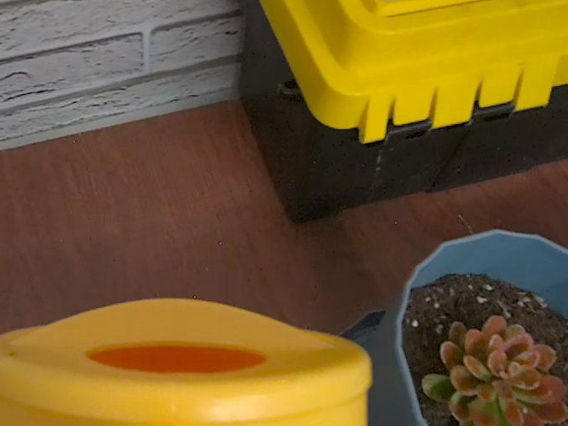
Point [567, 175] and point [472, 282]: which of them is farther from the lens?

point [567, 175]

Point [56, 150] and point [441, 111]: which of them is farther from the lens?

point [56, 150]

Point [189, 228] and point [493, 110]: which of them is farther from the lens?

point [189, 228]

Depth reading at point [122, 170] (mm)? Just the number.

463

